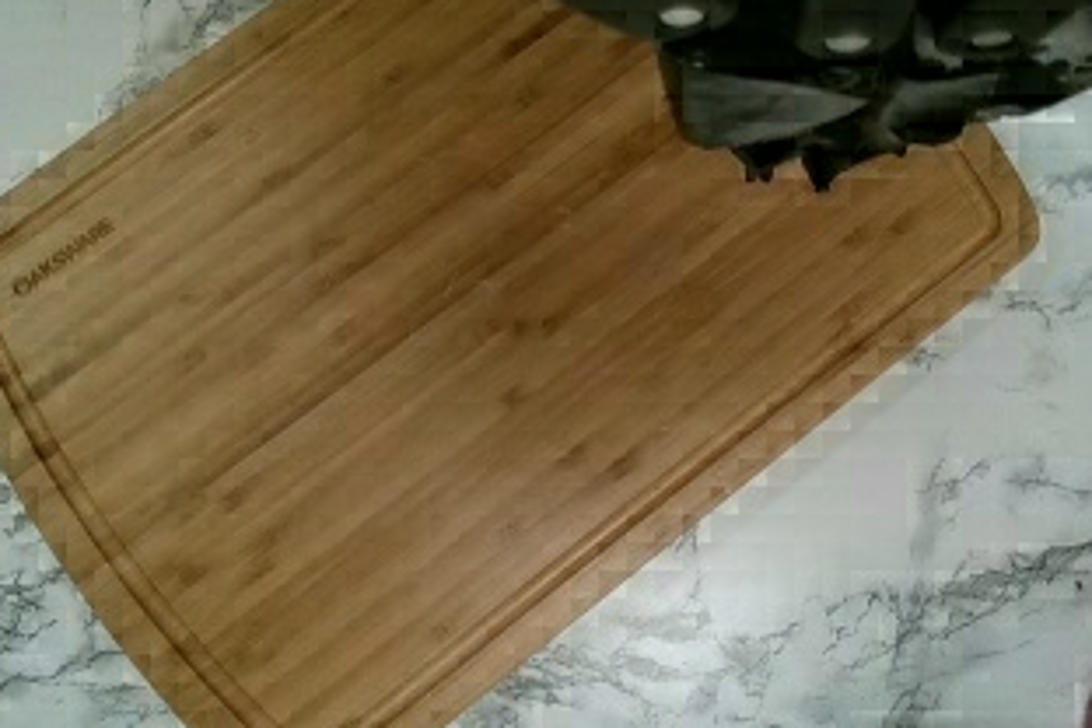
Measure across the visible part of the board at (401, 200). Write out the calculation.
Actual size ≈ 29.1 cm
Opposite edges: (256, 20), (671, 534)
Size in the image = sqrt((671 - 256)^2 + (534 - 20)^2) = 661 px
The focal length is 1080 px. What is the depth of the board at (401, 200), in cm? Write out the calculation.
Distance = focal length * actual size / size in the image = 1080 * 29.1 / 661 = 47.5 cm
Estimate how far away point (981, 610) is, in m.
0.449
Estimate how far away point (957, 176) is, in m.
0.465
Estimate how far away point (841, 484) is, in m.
0.457
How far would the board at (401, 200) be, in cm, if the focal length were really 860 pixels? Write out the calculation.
Distance = focal length * actual size / size in the image = 860 * 29.1 / 661 = 37.9 cm
